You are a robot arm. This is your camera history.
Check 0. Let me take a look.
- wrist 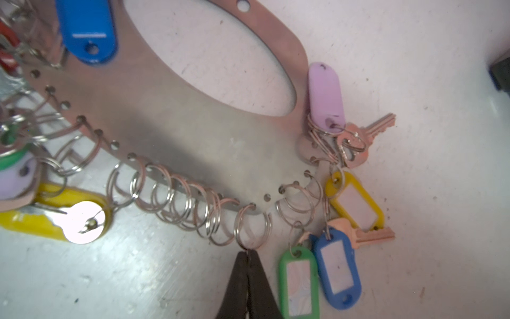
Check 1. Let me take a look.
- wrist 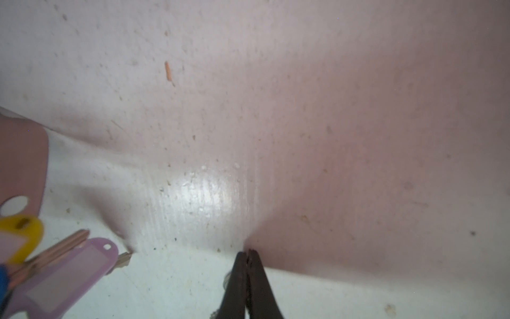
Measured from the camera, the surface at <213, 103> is eight centimetres away.
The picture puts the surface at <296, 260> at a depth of nine centimetres.
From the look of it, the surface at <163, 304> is thirteen centimetres from the camera.
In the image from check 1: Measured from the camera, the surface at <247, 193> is nine centimetres away.
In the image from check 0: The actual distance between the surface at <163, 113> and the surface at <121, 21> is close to five centimetres.
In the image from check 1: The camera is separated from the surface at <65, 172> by ten centimetres.
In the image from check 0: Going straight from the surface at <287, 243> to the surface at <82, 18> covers sixteen centimetres.
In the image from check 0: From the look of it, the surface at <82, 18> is nine centimetres from the camera.
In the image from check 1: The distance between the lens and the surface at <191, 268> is eleven centimetres.
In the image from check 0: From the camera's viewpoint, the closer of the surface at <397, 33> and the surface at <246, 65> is the surface at <246, 65>.
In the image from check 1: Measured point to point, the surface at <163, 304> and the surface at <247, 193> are eleven centimetres apart.
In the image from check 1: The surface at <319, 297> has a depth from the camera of ten centimetres.
